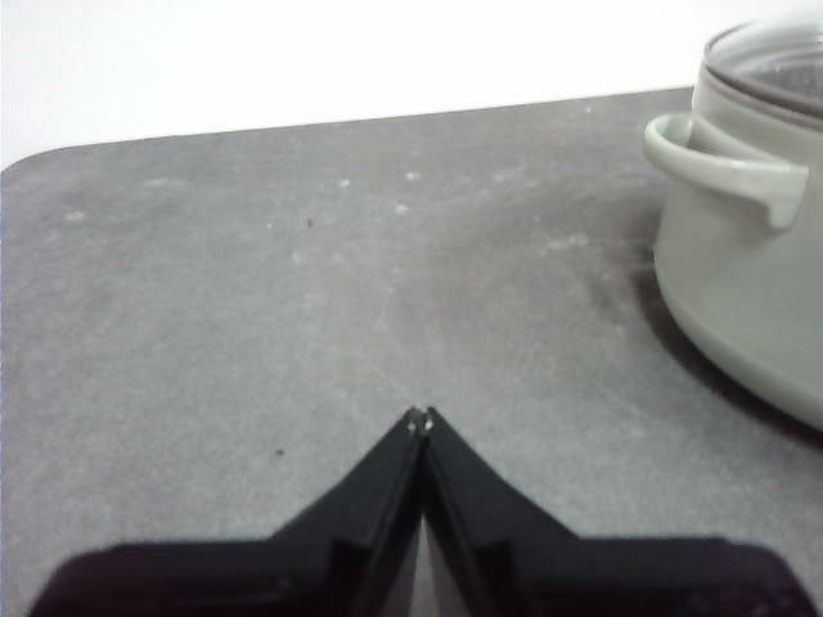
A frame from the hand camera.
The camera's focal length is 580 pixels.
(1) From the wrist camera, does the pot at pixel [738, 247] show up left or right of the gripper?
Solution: right
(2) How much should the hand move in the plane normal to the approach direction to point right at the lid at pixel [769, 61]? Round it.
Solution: 19 centimetres to the right, 9 centimetres up
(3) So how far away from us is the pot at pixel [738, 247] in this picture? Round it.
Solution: 24 centimetres
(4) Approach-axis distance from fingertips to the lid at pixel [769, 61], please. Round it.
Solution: 23 centimetres
